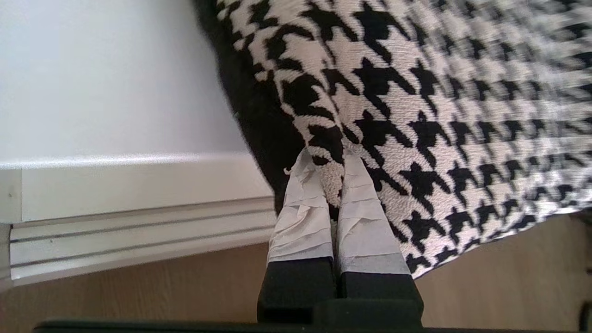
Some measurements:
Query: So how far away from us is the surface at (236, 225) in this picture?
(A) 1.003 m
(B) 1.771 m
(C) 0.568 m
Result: C
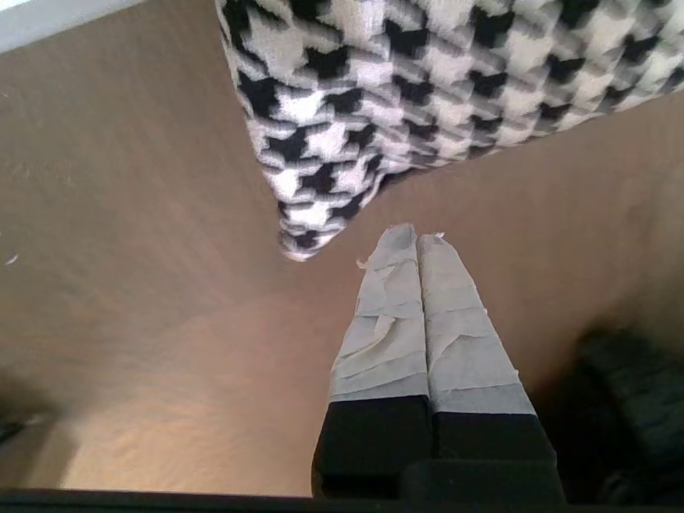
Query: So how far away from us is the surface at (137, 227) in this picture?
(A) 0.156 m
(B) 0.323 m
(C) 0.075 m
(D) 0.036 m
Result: B
